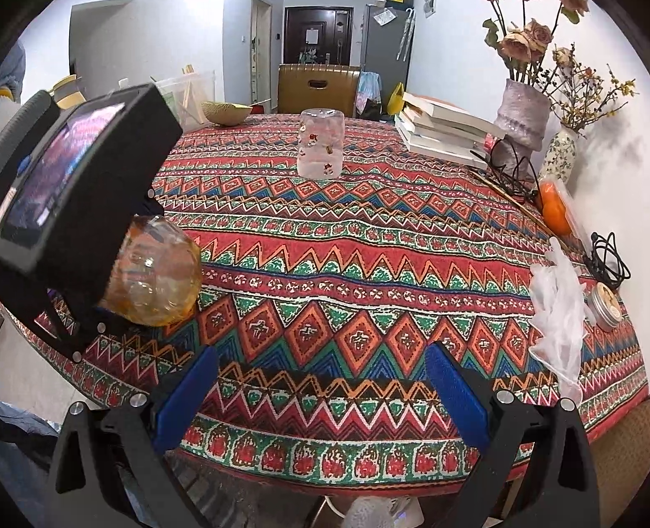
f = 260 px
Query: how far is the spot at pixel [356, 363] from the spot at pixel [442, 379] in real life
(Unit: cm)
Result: 8.0 cm.
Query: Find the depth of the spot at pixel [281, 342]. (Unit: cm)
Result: 17.3 cm.
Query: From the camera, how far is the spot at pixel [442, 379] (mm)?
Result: 92 mm.
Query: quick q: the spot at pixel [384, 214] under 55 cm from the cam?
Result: Yes.
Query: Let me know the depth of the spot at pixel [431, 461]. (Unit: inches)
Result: 4.4 in.
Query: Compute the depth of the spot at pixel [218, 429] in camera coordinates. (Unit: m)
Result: 0.123 m.
